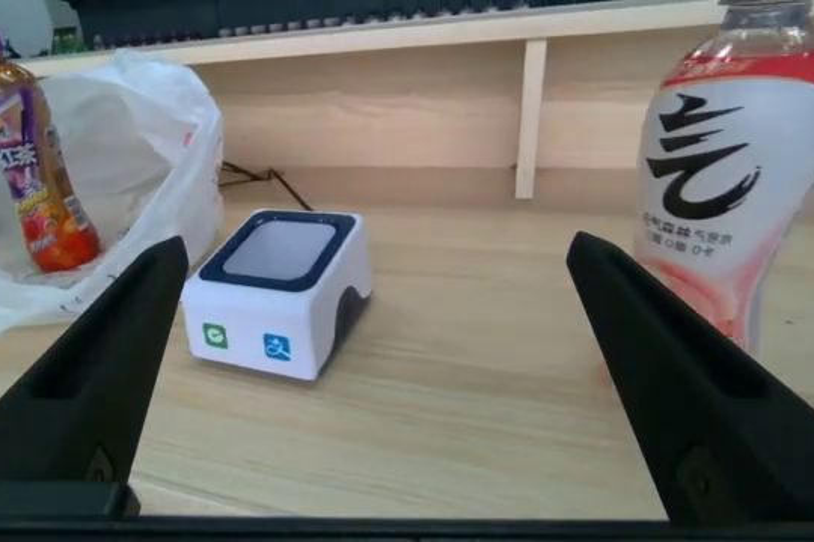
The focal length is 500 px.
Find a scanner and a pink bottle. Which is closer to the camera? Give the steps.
Scanner: pixel (279, 286), depth ≈ 30.3 cm
Pink bottle: pixel (730, 196), depth ≈ 19.8 cm
Comparison: 19.8 < 30.3
Closer: pink bottle
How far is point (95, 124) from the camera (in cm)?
52.8
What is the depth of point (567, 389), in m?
0.285
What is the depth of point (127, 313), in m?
0.096
